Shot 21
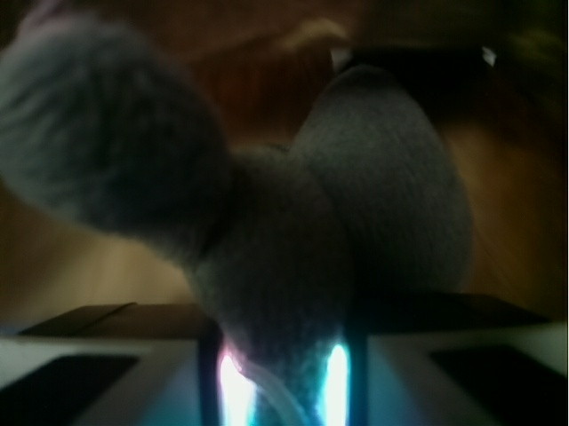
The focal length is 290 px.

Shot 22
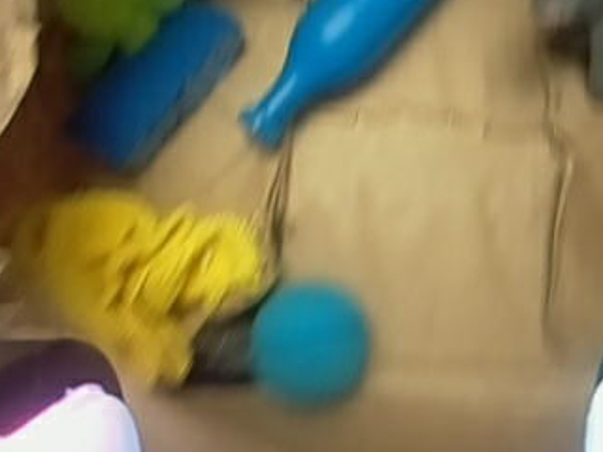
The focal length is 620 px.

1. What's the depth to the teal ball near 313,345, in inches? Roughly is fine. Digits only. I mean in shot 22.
8
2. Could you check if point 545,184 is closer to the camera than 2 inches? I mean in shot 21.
no
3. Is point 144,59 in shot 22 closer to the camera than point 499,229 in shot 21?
no
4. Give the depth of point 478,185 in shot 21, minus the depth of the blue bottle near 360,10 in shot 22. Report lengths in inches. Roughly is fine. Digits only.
-5
